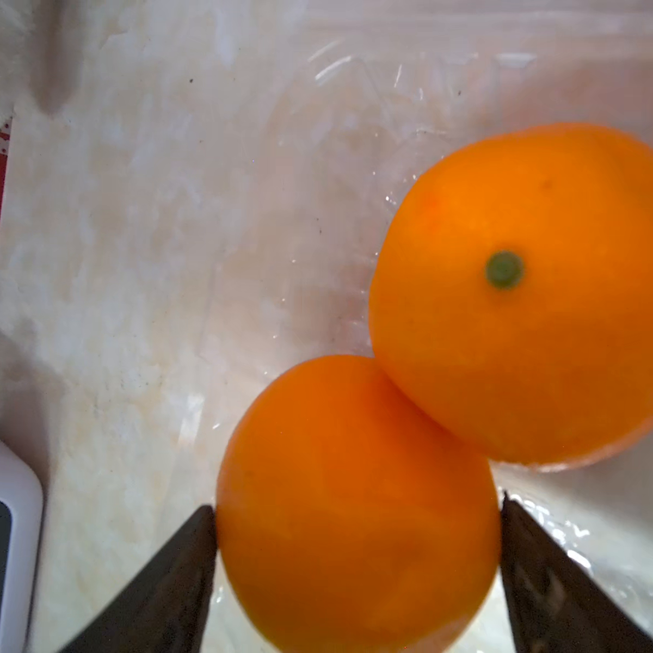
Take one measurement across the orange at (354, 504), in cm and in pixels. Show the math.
True size ~ 6.8 cm
Edges: (217, 504), (497, 504)
Size in the image = 497 - 217 = 280 px
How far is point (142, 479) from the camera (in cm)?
20.6
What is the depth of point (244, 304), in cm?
17.3
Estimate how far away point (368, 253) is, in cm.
14.5
